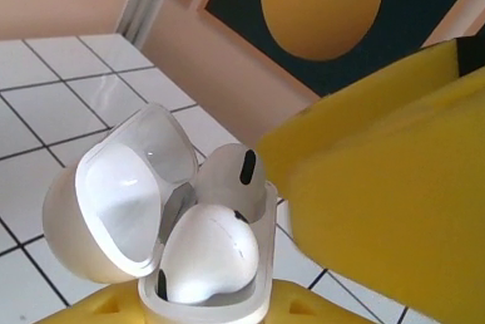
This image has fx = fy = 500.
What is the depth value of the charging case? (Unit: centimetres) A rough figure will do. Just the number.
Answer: 8
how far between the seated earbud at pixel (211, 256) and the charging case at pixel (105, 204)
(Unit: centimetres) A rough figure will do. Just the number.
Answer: 2
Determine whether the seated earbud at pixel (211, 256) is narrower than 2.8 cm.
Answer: Yes
